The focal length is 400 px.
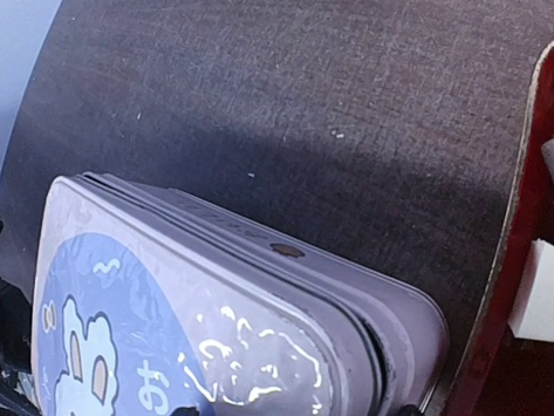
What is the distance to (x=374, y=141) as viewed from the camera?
153mm

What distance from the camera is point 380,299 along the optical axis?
0.331 feet

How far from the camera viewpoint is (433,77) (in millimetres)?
141

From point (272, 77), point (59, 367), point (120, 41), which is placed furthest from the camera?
point (120, 41)

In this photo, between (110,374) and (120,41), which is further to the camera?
(120,41)

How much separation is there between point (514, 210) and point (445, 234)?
0.110 ft

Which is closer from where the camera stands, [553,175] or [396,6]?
[553,175]

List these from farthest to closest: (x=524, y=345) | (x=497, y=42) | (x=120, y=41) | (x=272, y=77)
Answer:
(x=120, y=41) → (x=272, y=77) → (x=497, y=42) → (x=524, y=345)

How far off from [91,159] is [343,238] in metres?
0.232

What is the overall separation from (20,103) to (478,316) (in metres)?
0.613

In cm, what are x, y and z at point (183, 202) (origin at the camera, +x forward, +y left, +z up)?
(17.0, 4.1, 0.3)

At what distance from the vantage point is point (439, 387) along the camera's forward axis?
0.122m

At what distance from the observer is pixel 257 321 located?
8.5 centimetres

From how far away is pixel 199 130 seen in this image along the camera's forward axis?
8.58 inches

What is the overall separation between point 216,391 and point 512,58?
5.78 inches

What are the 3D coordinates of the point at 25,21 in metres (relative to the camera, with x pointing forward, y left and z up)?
(0.462, 0.373, 0.275)

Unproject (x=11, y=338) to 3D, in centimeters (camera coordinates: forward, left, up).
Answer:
(23.2, 19.3, -9.2)

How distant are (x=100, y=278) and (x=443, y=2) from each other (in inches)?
6.74

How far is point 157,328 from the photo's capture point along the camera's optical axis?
10.5cm

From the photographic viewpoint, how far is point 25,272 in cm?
37.4

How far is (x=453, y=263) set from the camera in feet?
0.419

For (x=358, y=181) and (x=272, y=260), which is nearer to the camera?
(x=272, y=260)
